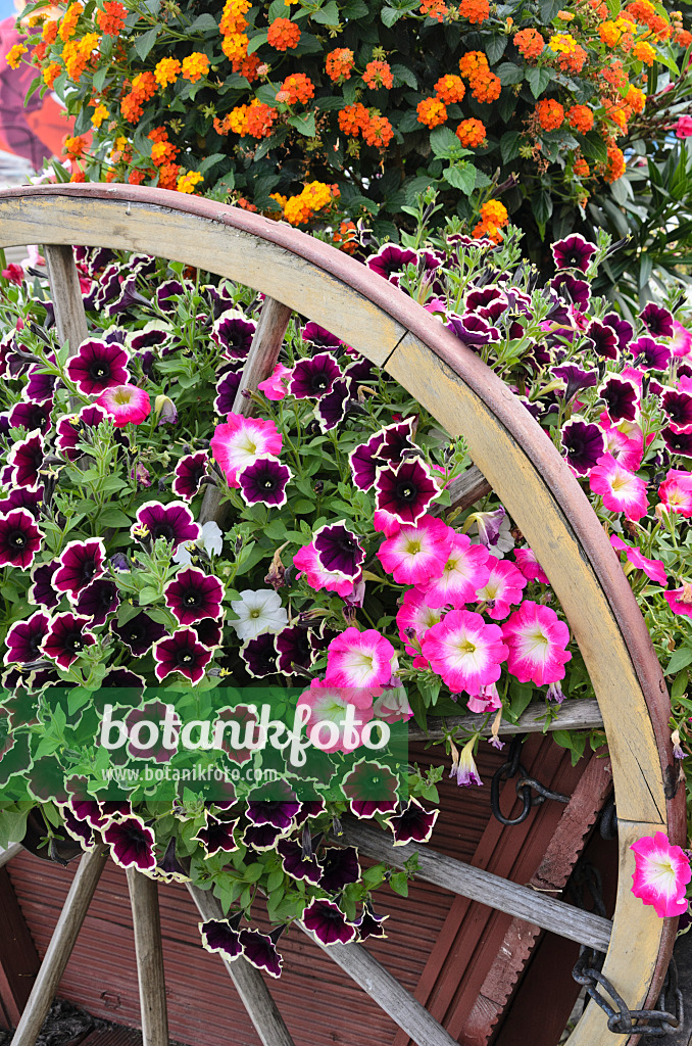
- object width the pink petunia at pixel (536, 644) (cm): 7.8
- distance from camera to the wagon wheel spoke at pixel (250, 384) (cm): 107.1
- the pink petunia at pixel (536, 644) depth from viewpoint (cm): 98.1
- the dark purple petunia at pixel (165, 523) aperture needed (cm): 6.1
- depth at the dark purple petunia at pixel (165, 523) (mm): 1021
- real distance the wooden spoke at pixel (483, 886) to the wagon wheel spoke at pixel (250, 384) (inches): 21.7
